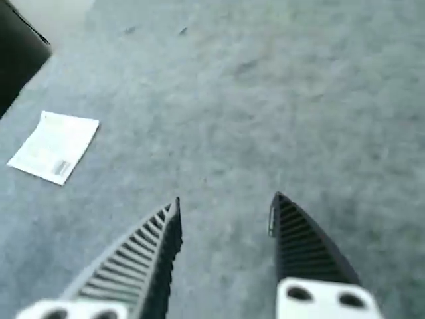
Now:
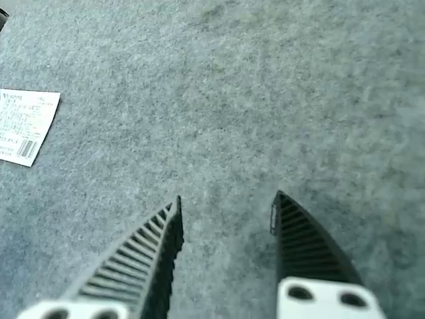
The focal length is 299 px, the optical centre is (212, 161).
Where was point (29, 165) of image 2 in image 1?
[61, 183]
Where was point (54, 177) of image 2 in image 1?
[83, 196]
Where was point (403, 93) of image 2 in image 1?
[421, 154]
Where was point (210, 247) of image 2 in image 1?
[228, 281]
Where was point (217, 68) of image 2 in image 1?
[249, 113]
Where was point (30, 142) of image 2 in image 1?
[65, 162]
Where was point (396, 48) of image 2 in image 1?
[415, 113]
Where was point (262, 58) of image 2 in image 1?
[291, 109]
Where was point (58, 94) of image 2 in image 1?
[96, 122]
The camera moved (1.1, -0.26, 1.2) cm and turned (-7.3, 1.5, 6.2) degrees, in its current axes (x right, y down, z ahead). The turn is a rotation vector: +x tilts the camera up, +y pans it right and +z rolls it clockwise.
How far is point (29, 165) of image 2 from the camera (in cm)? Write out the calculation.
In image 1: (61, 183)
Lens distortion: small
Corrected for the turn = (61, 183) rotated by (7.3, -1.5, -6.2) degrees = (53, 162)
Parallax in x = 53 − 29 = 24 px
Pixels from centre = 53 − 212 = -159 px
Depth = (focal length × move right − pixels from centre × move ahead) ÷ parallax = (299 × 1.1 − (-159) × 1.2) ÷ 24 = (328.9 − (-190.8)) ÷ 24 = 519.7 ÷ 24 = 21.7 cm
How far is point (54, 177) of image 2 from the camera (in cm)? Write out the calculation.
In image 1: (83, 196)
Lens distortion: small
Corrected for the turn = (83, 196) rotated by (7.3, -1.5, -6.2) degrees = (77, 172)
Parallax in x = 77 − 54 = 23 px
Pixels from centre = 77 − 212 = -135 px
Depth = (focal length × move right − pixels from centre × move ahead) ÷ parallax = (299 × 1.1 − (-135) × 1.2) ÷ 23 = (328.9 − (-162)) ÷ 23 = 490.9 ÷ 23 = 21.3 cm
